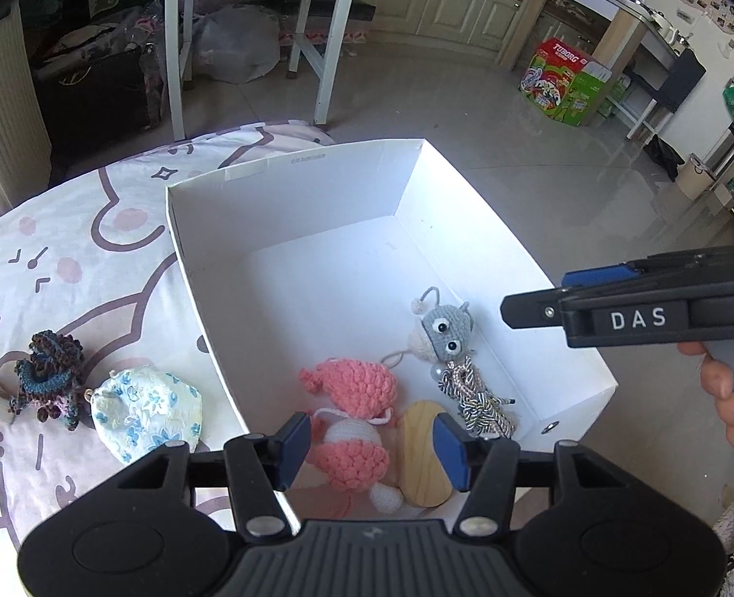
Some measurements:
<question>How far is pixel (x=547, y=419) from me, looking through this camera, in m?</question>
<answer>0.312 m</answer>
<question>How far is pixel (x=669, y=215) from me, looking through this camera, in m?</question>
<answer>1.261 m</answer>
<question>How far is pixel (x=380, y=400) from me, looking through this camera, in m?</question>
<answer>0.276 m</answer>
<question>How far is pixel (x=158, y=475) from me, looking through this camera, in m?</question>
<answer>0.075 m</answer>
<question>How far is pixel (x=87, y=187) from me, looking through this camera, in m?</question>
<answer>0.370 m</answer>
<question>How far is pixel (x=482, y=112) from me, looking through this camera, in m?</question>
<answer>1.137 m</answer>
